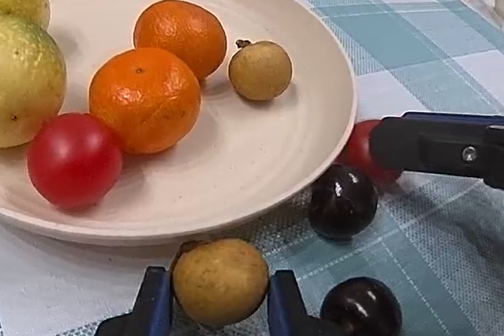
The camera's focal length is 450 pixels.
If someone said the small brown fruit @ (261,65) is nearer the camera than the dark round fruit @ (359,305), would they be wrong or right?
Wrong.
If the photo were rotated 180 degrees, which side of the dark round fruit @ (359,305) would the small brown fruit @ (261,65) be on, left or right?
Right.
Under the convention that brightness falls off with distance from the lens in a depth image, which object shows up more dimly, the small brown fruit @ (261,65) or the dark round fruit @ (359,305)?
The small brown fruit.
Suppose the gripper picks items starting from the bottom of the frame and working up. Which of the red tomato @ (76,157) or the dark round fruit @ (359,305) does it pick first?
The dark round fruit.
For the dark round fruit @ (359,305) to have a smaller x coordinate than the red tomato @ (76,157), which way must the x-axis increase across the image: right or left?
Left.
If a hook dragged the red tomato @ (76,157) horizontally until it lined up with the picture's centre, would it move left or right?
Right.
